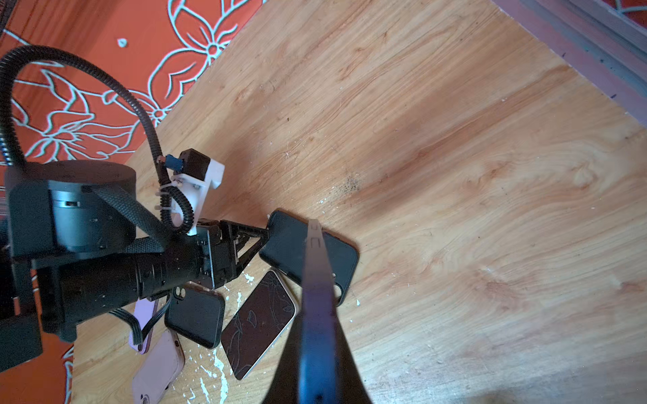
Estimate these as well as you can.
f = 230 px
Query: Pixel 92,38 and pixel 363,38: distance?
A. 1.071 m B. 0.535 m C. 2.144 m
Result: B
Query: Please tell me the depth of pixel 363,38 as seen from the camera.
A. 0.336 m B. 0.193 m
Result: A
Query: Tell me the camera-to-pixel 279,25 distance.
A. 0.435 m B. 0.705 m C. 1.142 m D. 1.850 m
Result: A
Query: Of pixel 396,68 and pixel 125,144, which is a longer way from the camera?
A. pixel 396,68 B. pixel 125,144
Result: B
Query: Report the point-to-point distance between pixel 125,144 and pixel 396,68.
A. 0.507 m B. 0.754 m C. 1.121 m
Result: B
